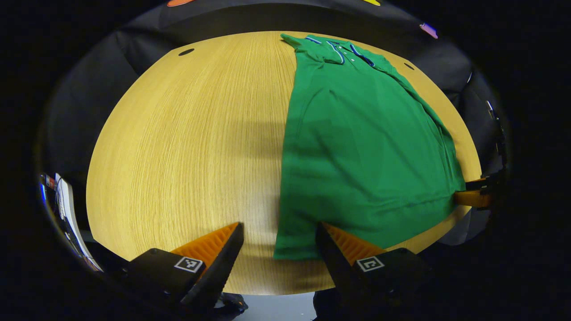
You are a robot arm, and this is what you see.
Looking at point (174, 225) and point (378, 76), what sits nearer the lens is point (174, 225).
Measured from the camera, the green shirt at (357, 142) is 161 mm away.
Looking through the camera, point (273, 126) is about 163 mm away.
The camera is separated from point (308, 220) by 136 mm.
